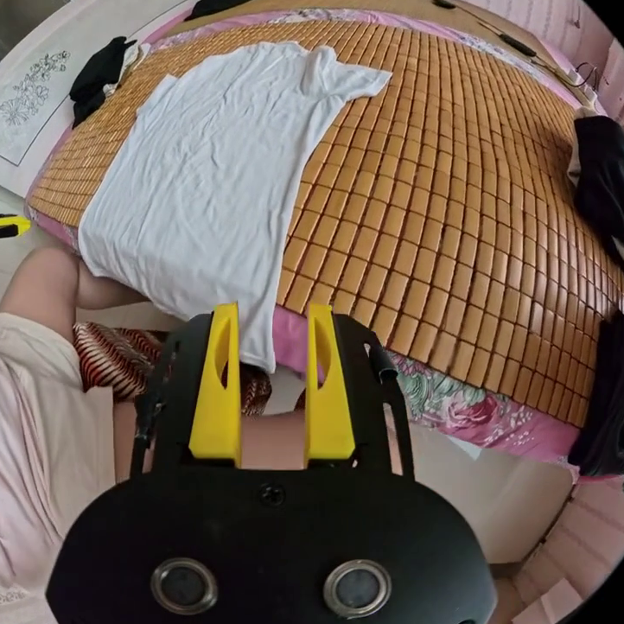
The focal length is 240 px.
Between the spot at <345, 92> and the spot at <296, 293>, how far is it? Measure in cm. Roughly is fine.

approx. 35cm

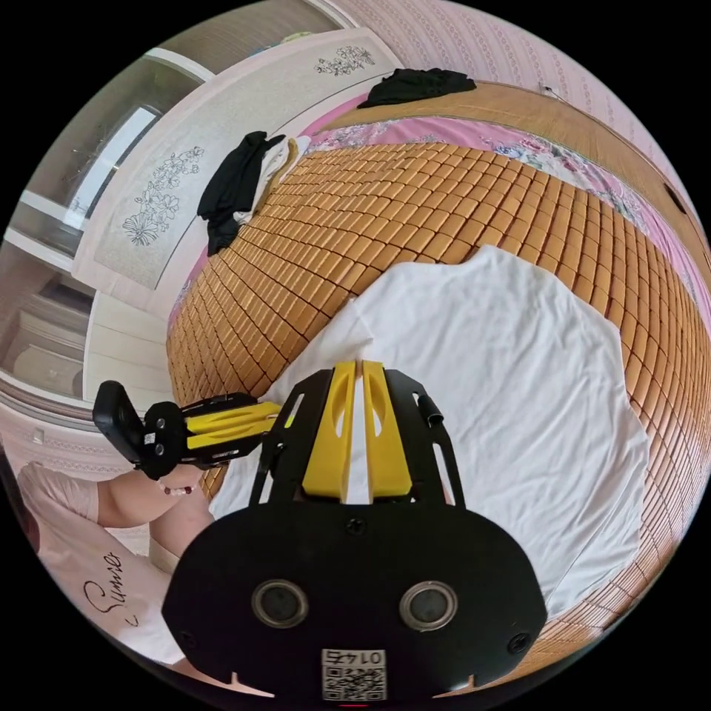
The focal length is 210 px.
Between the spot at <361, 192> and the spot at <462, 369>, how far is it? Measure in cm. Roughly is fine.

approx. 30cm

